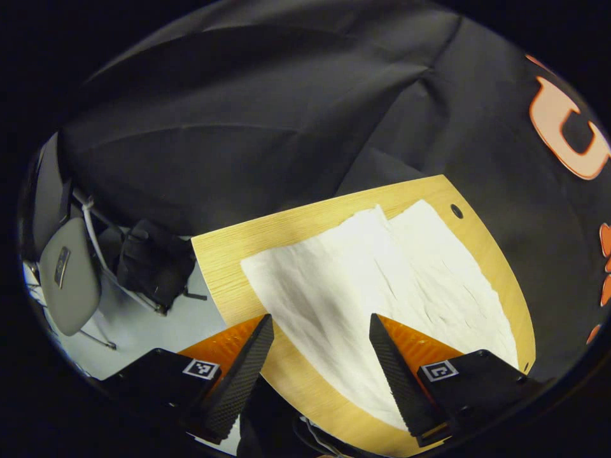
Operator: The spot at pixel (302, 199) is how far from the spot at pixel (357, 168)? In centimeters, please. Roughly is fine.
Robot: Roughly 29 cm
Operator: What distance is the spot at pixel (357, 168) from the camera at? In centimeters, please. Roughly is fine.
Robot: Roughly 72 cm
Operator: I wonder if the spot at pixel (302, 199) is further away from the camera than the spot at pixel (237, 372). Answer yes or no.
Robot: Yes
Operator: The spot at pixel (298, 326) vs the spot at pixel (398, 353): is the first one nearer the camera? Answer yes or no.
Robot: No
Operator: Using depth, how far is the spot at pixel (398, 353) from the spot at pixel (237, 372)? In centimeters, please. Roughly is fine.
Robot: Roughly 8 cm
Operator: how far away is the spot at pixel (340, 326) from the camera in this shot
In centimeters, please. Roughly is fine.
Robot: Roughly 23 cm
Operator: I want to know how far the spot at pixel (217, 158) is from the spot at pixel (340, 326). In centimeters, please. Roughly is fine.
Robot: Roughly 59 cm
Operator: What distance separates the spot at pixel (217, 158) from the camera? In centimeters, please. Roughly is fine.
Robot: Roughly 54 cm
